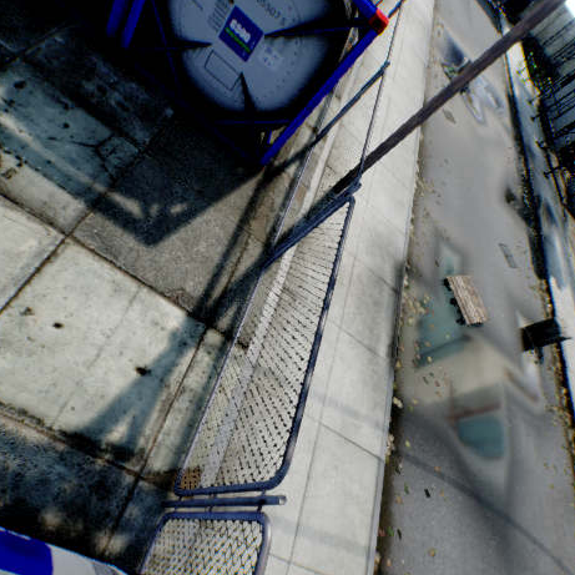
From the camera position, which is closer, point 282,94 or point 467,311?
point 282,94

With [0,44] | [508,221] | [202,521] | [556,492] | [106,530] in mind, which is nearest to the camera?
[106,530]

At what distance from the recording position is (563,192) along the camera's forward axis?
2322cm

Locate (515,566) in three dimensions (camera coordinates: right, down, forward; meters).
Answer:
(4.50, 5.55, 7.66)

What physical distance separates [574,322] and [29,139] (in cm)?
1765

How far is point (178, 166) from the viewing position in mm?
6415

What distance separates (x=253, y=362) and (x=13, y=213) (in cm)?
347

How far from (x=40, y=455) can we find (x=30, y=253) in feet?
7.27

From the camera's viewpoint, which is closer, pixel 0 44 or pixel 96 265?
pixel 96 265

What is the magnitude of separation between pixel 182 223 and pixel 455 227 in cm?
951

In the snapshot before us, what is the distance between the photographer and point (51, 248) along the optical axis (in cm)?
463

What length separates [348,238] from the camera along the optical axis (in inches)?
333

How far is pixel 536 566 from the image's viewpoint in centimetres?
808

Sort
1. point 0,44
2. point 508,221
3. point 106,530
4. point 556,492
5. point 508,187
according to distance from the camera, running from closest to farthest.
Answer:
point 106,530 → point 0,44 → point 556,492 → point 508,221 → point 508,187

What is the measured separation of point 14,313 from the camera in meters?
4.10

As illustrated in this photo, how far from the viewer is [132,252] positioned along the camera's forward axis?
207 inches

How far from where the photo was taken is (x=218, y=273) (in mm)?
5991

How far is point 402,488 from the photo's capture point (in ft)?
22.0

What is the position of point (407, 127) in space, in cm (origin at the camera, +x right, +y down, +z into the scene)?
(214, -285, 754)

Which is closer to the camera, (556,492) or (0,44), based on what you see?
(0,44)

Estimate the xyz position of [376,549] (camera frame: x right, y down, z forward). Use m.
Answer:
(1.34, 4.00, 5.84)

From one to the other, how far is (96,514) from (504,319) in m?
11.9

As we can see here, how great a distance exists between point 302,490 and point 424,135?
12.7 m
